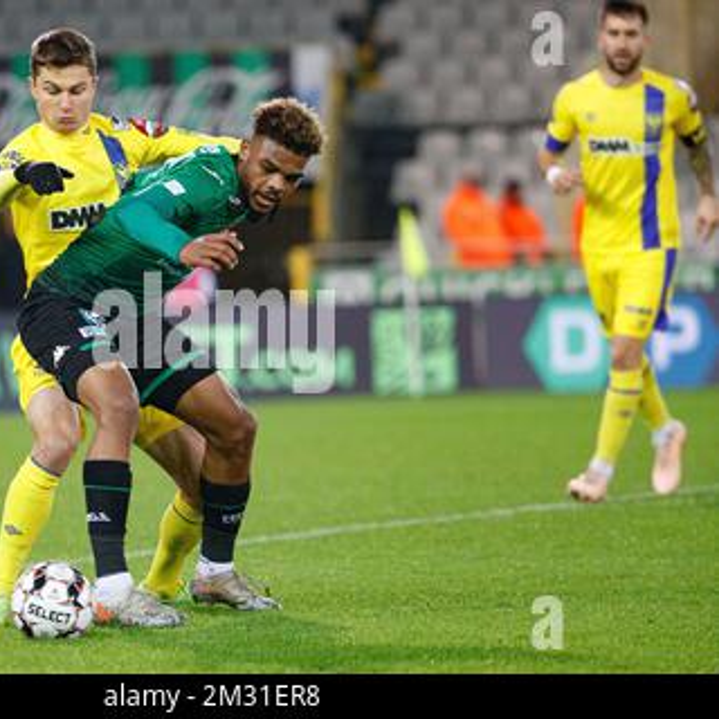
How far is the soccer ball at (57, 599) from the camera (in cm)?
1376.6
